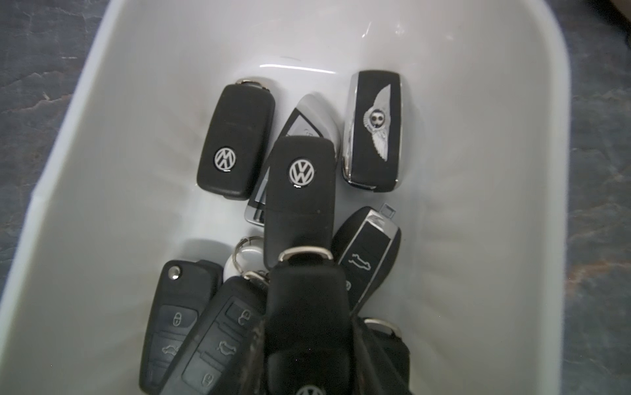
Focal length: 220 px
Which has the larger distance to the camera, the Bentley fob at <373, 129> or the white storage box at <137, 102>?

the Bentley fob

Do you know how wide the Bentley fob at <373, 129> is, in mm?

31 mm

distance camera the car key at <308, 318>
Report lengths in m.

0.080 m

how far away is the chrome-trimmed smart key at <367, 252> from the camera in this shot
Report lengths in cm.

10.9 cm

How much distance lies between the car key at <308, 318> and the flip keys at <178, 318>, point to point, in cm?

7.5 cm

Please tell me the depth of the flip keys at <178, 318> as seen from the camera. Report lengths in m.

0.112 m

